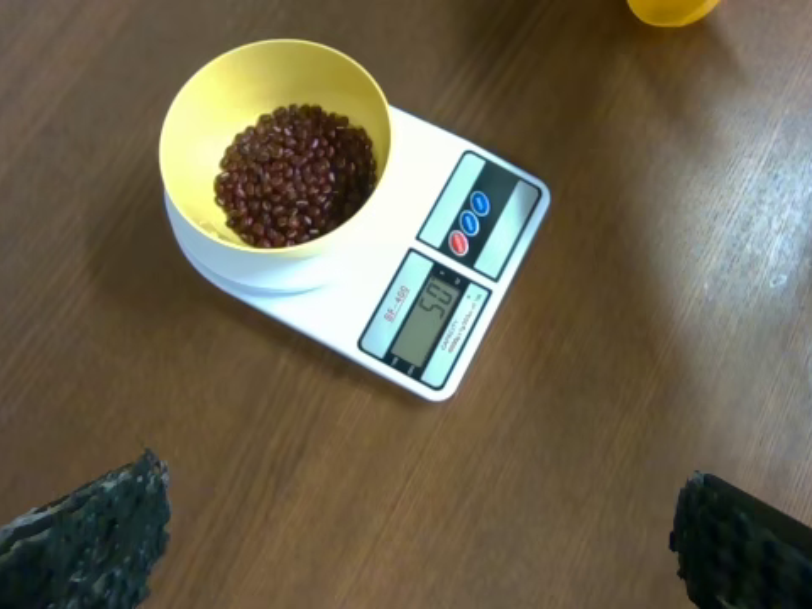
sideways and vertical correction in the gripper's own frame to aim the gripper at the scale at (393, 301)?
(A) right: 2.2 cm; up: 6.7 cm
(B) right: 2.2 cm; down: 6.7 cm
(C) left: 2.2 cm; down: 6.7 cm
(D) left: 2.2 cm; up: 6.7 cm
(C)
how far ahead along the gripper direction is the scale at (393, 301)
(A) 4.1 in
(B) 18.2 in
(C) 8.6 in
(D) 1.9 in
(C)
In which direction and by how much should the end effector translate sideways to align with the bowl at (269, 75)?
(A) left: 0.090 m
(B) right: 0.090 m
(A)
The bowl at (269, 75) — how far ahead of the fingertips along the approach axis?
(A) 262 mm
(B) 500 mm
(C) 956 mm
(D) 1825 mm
(A)
